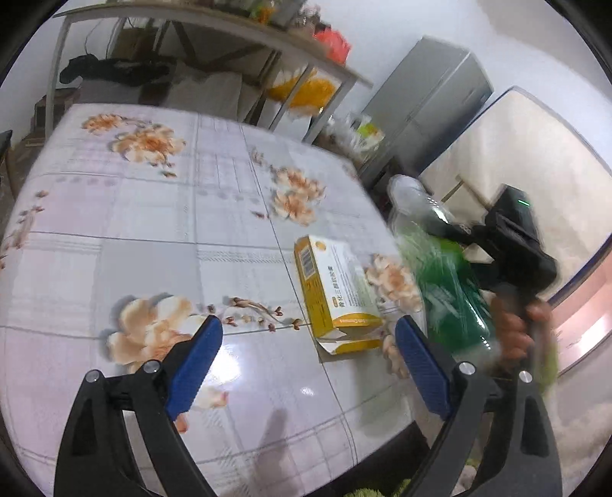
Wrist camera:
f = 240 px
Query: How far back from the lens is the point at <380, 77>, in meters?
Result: Estimated at 1.647 m.
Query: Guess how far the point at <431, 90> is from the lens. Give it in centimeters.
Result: Approximately 127.2 cm.
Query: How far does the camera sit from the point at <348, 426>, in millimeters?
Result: It's roughly 184 mm from the lens.
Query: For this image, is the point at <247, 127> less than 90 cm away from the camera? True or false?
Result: True.
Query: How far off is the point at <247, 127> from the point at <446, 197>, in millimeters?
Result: Looks like 1458 mm.
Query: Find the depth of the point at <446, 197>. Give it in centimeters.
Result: About 139.7 cm from the camera.
